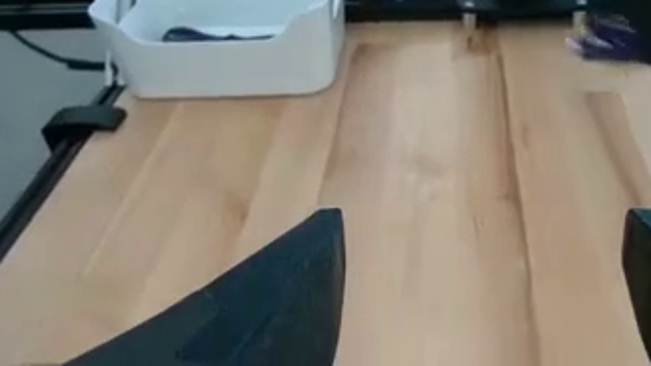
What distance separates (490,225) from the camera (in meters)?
0.410

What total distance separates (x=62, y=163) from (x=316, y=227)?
0.467 meters

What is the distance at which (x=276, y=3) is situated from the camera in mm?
615

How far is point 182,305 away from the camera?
0.074 meters

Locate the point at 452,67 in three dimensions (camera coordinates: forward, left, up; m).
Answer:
(0.555, -0.112, 0.102)

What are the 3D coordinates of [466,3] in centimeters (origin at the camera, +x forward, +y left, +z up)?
(60.2, -13.7, 17.5)

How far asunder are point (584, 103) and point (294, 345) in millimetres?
472

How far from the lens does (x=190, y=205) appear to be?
0.465 meters

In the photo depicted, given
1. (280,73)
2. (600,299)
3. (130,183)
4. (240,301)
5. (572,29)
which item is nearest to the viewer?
(240,301)

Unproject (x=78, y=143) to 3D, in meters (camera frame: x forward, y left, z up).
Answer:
(0.539, 0.190, 0.033)

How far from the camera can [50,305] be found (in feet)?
1.365

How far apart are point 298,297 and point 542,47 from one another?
21.35 inches

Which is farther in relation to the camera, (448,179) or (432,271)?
(448,179)

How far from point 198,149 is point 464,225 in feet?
0.713

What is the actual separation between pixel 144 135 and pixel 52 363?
0.204 meters

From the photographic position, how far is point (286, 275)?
0.262 feet

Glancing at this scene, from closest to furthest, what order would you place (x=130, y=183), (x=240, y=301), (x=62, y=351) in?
(x=240, y=301)
(x=62, y=351)
(x=130, y=183)

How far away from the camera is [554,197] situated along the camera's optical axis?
0.420 metres

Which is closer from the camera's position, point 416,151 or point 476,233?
point 476,233

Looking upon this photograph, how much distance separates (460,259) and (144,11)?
39.1cm

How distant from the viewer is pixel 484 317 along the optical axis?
35.8 cm

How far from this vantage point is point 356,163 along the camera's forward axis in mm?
476
